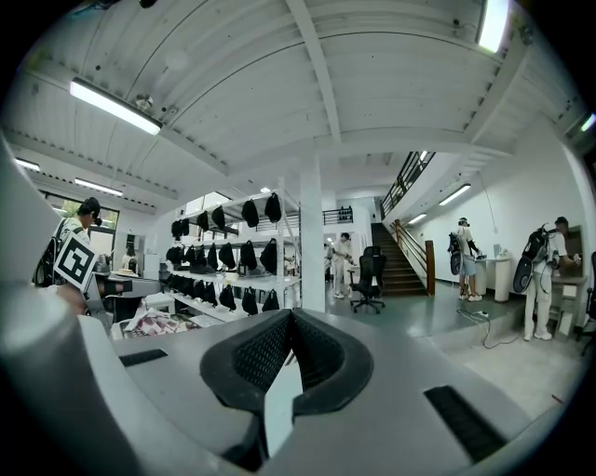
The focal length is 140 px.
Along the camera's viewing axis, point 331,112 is 45 in out.
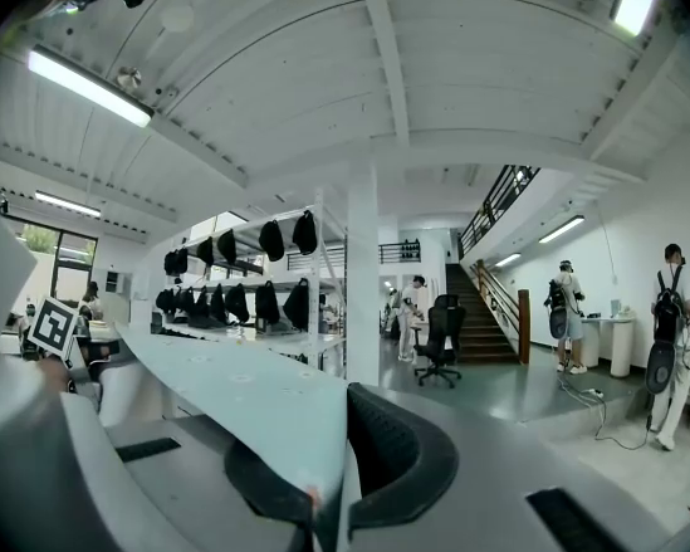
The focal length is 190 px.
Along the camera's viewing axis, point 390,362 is 121 in out.
